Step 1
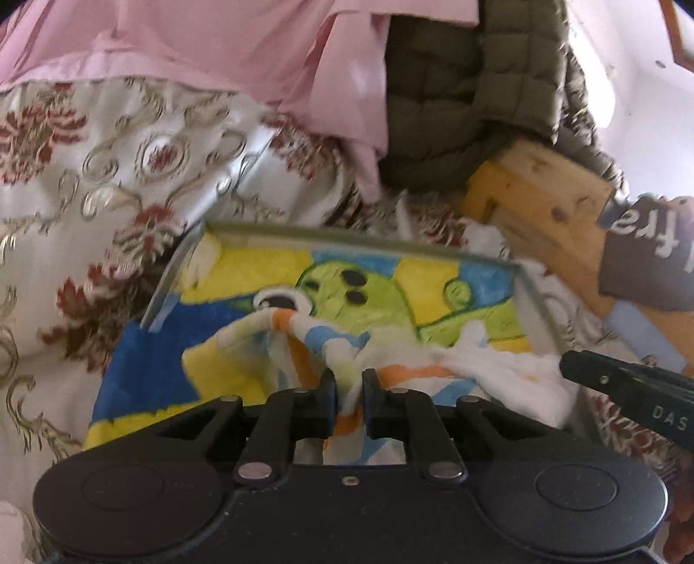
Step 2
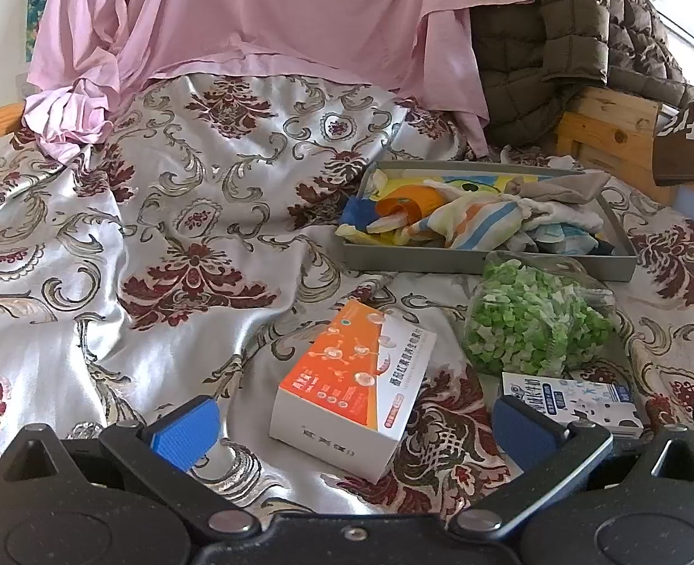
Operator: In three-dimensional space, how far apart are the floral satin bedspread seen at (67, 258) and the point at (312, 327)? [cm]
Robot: 23.7 cm.
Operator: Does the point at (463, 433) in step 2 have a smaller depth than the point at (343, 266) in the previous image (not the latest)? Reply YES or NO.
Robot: YES.
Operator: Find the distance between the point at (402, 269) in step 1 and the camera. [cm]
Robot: 32.0 cm.
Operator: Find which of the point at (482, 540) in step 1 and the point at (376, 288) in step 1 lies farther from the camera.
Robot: The point at (376, 288) in step 1.
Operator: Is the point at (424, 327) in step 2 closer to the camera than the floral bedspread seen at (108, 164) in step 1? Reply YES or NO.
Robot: NO.
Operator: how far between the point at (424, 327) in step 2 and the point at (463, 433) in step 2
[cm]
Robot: 13.1 cm.
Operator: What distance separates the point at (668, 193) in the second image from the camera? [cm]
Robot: 52.9 cm.
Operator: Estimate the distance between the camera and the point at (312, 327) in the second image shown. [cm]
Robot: 35.6 cm.
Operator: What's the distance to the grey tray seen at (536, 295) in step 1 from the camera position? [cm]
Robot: 30.7 cm.
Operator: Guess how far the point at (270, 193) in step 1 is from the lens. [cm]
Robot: 34.0 cm.
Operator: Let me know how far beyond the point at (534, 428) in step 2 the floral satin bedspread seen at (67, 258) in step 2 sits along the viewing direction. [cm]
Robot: 22.8 cm.
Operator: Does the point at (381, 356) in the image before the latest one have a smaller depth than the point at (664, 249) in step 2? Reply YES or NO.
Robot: YES.
